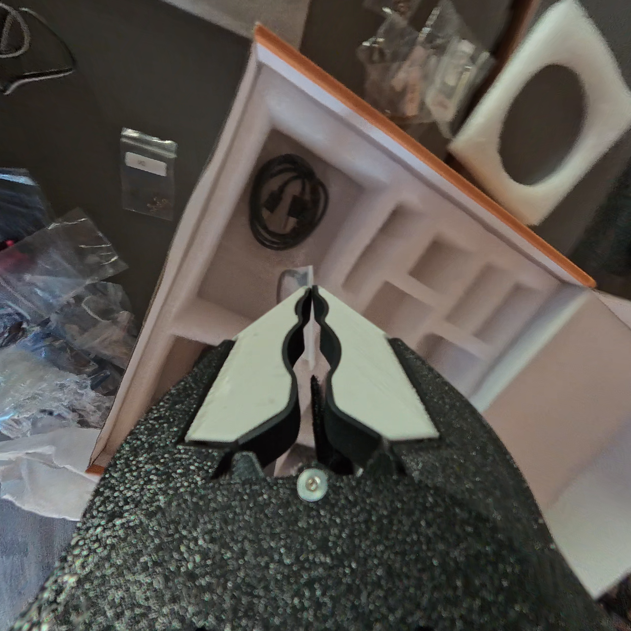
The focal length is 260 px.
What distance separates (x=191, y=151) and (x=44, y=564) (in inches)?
89.54

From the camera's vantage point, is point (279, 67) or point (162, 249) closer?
point (279, 67)

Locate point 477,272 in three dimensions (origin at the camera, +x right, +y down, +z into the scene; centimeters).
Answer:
(13.1, -3.5, 21.4)

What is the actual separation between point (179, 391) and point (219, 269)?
0.186m

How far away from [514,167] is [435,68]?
0.114 m

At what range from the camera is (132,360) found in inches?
7.63

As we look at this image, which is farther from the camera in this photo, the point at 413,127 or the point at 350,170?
the point at 413,127

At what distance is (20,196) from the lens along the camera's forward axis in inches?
8.47

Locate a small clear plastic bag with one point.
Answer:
(295, 276)

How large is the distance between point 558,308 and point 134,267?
37.4 centimetres

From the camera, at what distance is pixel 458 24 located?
0.205 m

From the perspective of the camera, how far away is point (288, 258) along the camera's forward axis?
24.7 centimetres

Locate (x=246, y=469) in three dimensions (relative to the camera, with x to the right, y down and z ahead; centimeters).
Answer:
(-1.5, 3.3, 5.7)

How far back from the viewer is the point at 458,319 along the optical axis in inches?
9.04

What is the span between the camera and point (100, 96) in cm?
20.0

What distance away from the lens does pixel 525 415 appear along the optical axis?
277mm

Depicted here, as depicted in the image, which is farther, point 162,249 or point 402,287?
point 162,249

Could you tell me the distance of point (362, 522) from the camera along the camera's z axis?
0.046m

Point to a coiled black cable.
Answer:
[288, 201]
